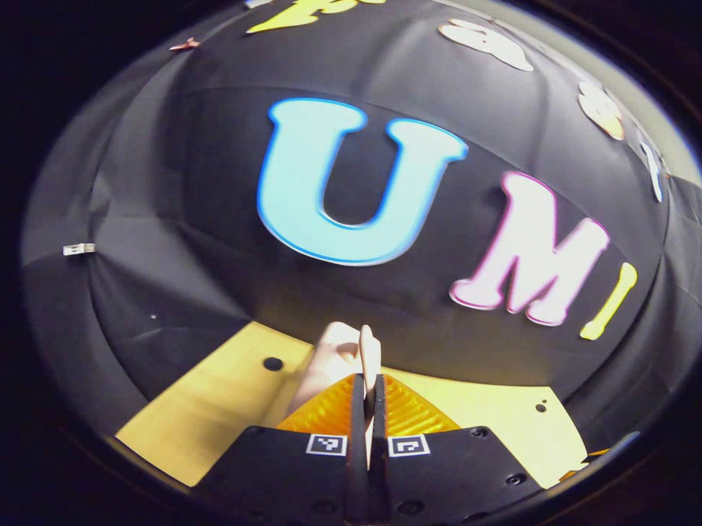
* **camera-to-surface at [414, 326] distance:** 19.7 in
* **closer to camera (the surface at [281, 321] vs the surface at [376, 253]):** the surface at [376, 253]
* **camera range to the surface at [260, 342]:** 24.1 in
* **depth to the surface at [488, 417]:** 17.4 in
